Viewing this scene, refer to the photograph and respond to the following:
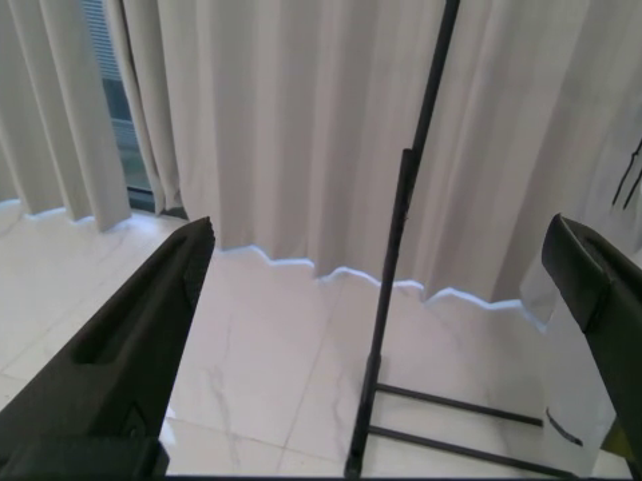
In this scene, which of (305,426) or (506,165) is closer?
(305,426)

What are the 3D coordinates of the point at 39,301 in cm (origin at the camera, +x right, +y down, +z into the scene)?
(-92.8, 20.2, 148.5)

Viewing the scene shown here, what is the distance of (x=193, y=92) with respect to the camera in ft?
4.971

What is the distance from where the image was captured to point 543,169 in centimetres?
133.5

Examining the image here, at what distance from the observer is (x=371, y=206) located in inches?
61.97

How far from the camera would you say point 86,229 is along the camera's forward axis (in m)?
1.832

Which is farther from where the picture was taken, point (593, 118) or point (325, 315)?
point (325, 315)

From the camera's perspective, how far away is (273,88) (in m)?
1.407

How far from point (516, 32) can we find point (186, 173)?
4.034 feet

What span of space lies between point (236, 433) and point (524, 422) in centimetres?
79.6

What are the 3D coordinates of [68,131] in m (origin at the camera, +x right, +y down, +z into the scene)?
(-0.930, -0.404, 1.660)

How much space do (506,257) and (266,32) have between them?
42.76 inches

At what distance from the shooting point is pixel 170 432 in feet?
3.668

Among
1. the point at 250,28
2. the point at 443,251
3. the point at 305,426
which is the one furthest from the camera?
the point at 443,251

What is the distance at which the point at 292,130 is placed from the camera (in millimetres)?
1475

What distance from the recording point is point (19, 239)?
1747mm

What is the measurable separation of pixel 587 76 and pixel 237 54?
104.0 centimetres

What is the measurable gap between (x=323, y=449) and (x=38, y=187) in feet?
5.129

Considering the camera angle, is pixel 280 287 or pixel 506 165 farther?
pixel 280 287

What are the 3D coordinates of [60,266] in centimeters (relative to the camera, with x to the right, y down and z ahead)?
(-94.6, 9.6, 163.7)

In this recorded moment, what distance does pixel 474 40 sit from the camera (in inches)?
47.76

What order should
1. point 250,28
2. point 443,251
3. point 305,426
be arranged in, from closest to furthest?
1. point 305,426
2. point 250,28
3. point 443,251

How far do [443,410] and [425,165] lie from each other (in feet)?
2.524
